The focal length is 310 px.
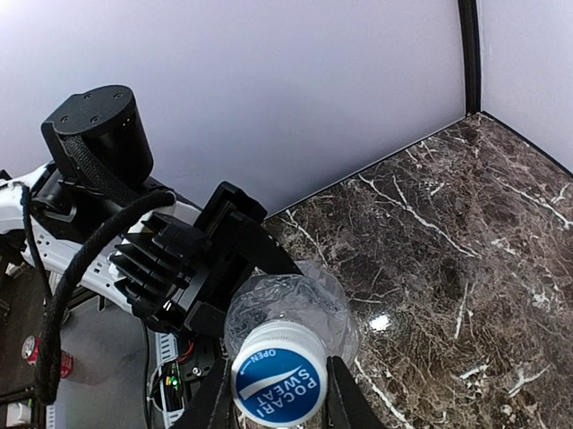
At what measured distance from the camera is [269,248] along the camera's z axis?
177 mm

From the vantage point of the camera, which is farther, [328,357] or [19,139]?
[19,139]

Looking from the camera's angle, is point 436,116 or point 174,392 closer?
point 174,392

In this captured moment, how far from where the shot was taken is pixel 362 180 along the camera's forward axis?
0.58 meters

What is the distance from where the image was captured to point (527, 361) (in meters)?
0.27

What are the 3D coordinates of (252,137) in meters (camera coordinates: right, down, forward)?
(-0.045, -0.140, 0.537)

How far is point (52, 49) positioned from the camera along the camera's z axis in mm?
329

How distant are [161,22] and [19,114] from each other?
28.7 cm

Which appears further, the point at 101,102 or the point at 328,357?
the point at 101,102

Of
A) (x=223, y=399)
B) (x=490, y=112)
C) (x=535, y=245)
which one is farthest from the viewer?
(x=490, y=112)

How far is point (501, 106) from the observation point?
53.7cm

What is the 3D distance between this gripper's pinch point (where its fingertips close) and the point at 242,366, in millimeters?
18

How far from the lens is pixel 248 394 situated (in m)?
0.08

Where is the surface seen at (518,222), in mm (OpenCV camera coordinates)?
(391, 11, 392)

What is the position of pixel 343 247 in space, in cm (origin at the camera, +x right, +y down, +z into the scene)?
(10.9, 5.3, 50.1)

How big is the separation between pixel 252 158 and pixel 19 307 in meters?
3.07

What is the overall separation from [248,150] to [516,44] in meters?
0.57

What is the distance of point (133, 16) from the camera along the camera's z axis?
1.140 feet

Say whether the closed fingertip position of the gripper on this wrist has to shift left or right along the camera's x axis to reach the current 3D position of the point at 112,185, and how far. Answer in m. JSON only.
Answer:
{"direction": "left", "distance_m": 0.103}

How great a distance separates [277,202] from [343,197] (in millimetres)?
146

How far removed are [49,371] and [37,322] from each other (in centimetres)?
272.4

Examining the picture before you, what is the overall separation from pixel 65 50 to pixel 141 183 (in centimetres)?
35.2

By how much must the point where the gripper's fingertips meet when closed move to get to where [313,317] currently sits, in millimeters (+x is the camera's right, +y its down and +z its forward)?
(16, -4, 43)

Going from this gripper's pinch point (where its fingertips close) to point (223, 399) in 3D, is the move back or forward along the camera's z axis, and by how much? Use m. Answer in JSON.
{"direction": "back", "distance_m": 0.022}

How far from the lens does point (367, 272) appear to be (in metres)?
0.45

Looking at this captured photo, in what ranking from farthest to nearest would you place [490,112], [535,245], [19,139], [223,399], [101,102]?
[490,112] > [19,139] > [535,245] > [101,102] > [223,399]

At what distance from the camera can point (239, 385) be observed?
80 millimetres
